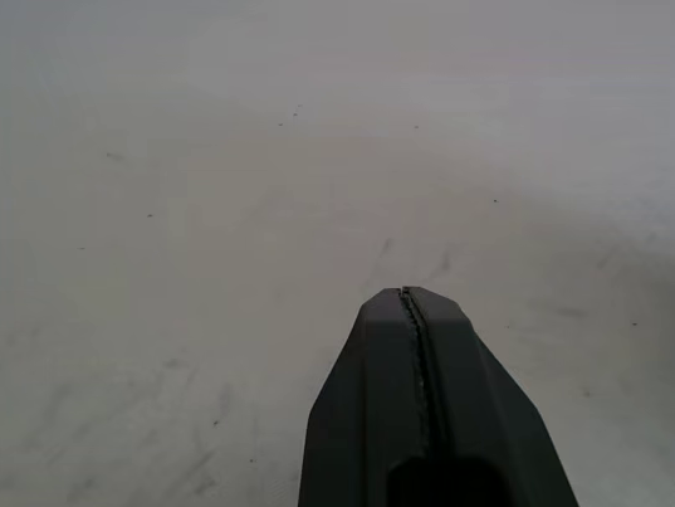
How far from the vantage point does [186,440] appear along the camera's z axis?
0.12 metres

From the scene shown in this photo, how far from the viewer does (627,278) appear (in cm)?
17.0

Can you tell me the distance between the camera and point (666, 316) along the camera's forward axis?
15.6 centimetres

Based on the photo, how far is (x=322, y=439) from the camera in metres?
0.06

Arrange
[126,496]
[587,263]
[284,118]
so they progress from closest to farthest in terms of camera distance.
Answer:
1. [126,496]
2. [587,263]
3. [284,118]

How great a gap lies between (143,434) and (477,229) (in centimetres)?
13.5

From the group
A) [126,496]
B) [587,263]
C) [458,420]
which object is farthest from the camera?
[587,263]

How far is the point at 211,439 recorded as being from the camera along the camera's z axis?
0.12m

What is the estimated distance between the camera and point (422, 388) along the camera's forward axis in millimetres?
67

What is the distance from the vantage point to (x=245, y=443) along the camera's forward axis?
119 mm

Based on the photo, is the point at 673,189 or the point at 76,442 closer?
the point at 76,442

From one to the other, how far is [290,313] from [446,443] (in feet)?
0.32

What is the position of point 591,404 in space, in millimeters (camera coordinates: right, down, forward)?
(69, 41, 130)

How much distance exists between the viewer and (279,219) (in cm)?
19.5

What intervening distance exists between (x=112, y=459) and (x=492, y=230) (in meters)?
0.15

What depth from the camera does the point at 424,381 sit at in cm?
6.8

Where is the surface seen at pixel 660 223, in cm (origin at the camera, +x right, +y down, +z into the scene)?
(13.1, -1.2, 19.5)

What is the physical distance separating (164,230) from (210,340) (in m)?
0.06

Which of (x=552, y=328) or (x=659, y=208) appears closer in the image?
(x=552, y=328)

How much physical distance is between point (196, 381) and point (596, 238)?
0.503 ft

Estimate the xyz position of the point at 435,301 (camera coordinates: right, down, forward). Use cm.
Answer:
(1.7, 0.8, 8.6)

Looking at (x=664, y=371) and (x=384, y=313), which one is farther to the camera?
(x=664, y=371)

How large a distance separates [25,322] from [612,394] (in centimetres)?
17.3
